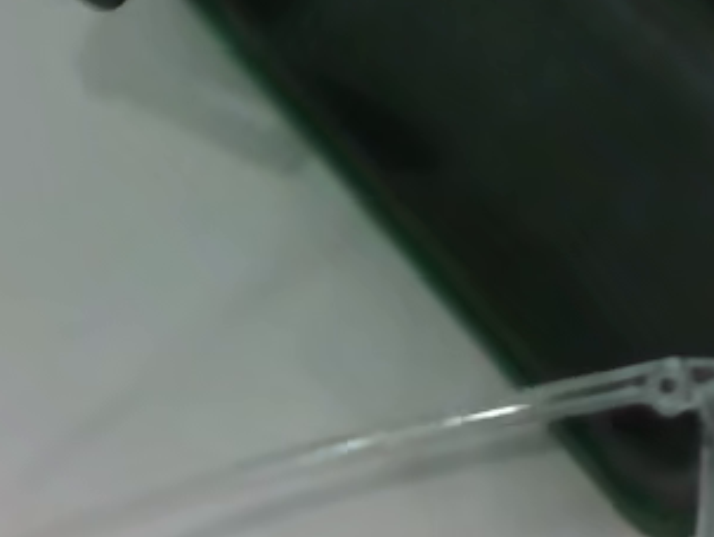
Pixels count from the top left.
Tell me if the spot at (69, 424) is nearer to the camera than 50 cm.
Yep
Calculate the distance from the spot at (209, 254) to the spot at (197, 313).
1.3 cm
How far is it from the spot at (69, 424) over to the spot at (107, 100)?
7.3 cm
